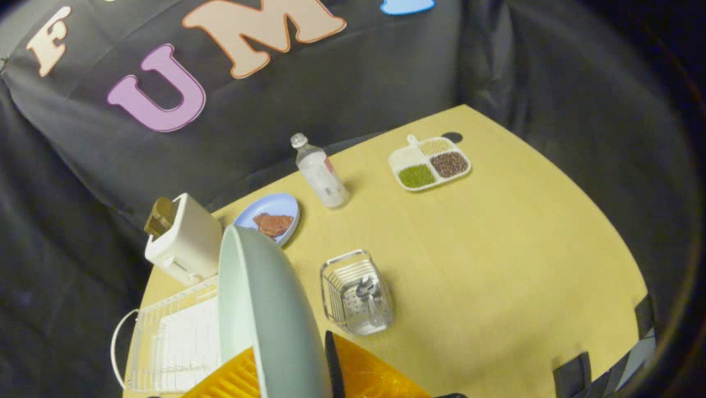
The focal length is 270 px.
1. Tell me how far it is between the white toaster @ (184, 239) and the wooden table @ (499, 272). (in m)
Straight line: 0.583 meters.
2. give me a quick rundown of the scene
A gripper with orange fingers is holding a pale green dish over a light yellow table set with kitchen items. A few things are spread around the tabletop, and black fabric hangs behind it. Big colorful letters are attached to the fabric.
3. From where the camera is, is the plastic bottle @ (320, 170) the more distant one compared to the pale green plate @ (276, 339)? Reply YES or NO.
YES
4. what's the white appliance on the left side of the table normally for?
toasting bread
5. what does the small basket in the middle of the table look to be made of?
It looks like shiny metal.
